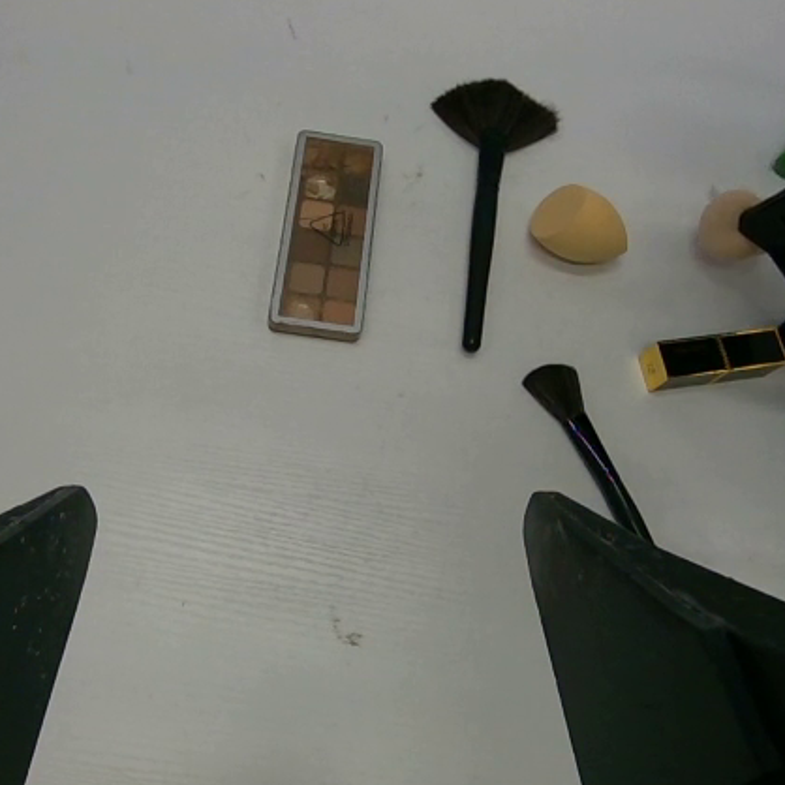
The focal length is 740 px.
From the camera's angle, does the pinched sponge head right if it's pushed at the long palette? No
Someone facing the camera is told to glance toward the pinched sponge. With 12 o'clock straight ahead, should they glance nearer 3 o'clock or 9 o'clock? 9 o'clock
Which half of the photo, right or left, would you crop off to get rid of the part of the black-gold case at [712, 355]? Right
